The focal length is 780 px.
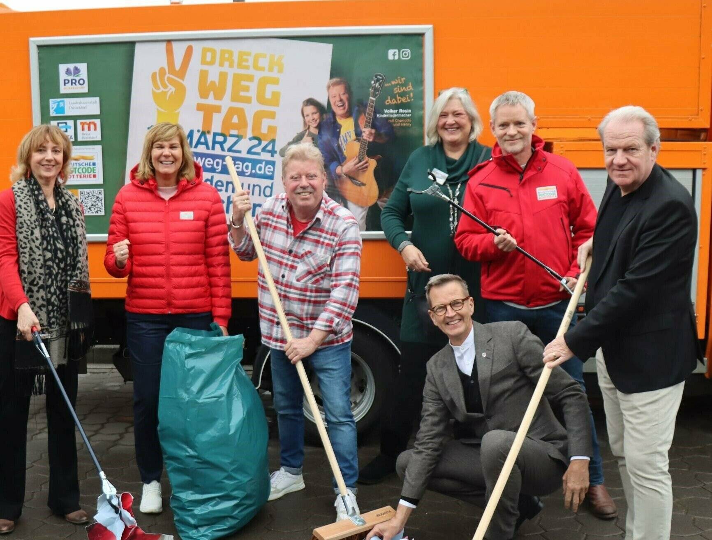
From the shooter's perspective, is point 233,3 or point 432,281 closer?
point 432,281

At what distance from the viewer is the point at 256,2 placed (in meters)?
4.23

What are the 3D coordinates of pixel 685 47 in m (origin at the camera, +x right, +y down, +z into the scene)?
(1.75, -1.18, 4.12)

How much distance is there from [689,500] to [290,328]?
213cm

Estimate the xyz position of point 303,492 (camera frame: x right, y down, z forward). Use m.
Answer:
(-0.27, 1.16, 4.03)

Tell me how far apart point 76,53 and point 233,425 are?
234 cm

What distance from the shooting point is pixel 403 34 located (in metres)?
4.19

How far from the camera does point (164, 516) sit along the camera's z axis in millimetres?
3736

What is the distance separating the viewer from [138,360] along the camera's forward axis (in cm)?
375

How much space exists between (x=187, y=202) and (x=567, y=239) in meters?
1.78

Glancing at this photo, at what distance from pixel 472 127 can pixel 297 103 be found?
3.36 feet

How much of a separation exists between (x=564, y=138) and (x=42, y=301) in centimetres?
273

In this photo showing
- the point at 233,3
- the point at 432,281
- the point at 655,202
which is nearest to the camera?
the point at 655,202

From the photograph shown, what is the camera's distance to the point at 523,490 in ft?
10.2

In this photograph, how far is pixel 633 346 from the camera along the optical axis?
9.02ft

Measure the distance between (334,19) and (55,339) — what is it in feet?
7.24

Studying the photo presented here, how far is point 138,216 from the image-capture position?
3.65 meters

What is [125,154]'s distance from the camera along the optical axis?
4391mm

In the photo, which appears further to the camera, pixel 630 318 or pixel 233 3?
pixel 233 3

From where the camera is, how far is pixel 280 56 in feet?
13.9

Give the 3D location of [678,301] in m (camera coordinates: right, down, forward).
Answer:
(1.11, 0.11, 2.69)

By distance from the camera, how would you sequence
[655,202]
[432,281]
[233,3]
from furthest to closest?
[233,3], [432,281], [655,202]
